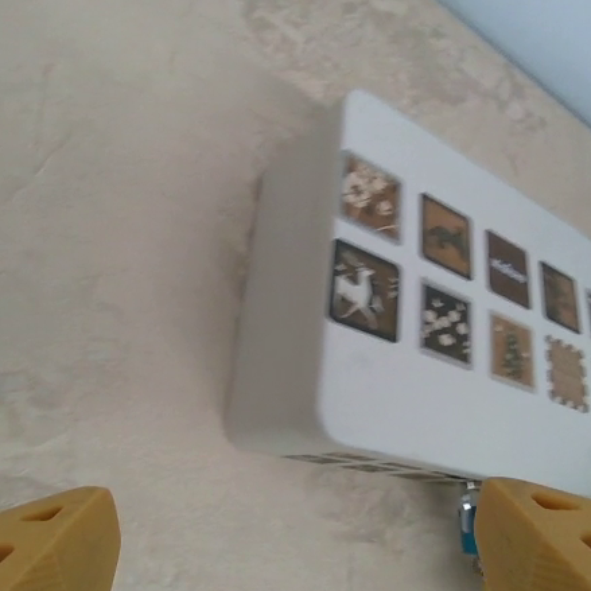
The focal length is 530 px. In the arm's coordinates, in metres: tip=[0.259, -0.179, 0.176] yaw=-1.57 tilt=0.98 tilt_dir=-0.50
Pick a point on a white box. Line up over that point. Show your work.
White box: pixel (415, 399)
Where the gripper would land: (66, 507)
Offset right in the picture: about 0.118 m
Offset up in the picture: about 0.045 m
Picture right, in the arm's axes = (cos(yaw), sin(yaw)) = (cos(-1.57), sin(-1.57)) = (0.001, -1.000)
Picture up, in the arm's axes = (-sin(yaw), cos(yaw)) = (1.000, 0.001)
Move = offset right * picture right + offset up * picture up = 0.118 * (0.001, -1.000) + 0.045 * (1.000, 0.001) = (0.045, -0.118) m
Target = tip + move = (0.259, -0.179) + (0.045, -0.118) = (0.304, -0.297) m
Length of the move = sqrt(0.045^2 + (-0.118)^2) = 0.126 m
Lined up before moving (within 0.02 m)? 0.126 >= 0.02, so no
